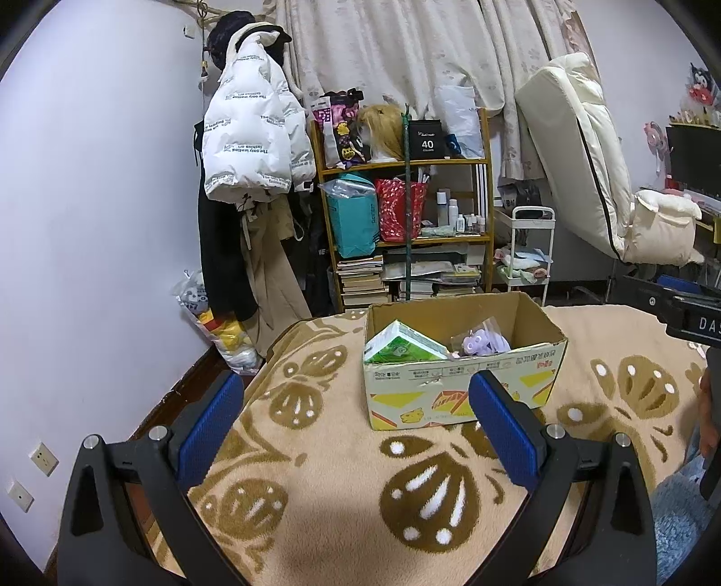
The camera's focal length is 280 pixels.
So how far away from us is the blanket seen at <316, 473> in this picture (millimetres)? 282
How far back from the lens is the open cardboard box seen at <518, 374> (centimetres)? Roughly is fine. 27
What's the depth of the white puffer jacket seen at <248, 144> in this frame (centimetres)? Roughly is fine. 68
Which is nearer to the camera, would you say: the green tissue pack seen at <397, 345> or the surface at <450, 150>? green tissue pack seen at <397, 345>
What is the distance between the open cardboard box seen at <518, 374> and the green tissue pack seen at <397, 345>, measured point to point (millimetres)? 156
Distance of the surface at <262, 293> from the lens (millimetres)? 1105
